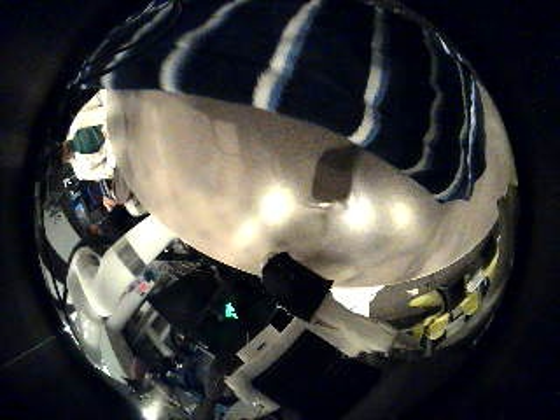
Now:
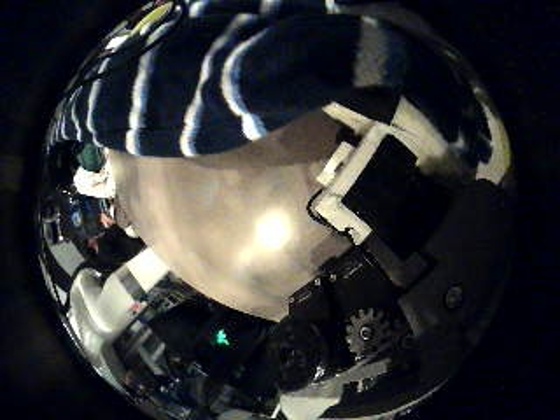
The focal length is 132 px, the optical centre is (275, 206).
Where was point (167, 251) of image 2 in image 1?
[166, 203]
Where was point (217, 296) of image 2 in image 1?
[228, 255]
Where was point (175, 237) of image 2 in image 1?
[177, 174]
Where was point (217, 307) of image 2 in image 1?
[226, 276]
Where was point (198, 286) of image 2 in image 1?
[204, 245]
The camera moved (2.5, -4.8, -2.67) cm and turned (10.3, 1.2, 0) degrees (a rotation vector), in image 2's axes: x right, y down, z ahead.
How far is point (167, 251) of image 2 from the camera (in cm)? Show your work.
Same point in image 1: (166, 203)
Lens distortion: too large to triangulate
Estimated depth ≈ 16.2 cm
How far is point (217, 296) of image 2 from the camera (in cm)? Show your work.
Same point in image 1: (228, 255)
Lens distortion: too large to triangulate
Estimated depth ≈ 16.0 cm
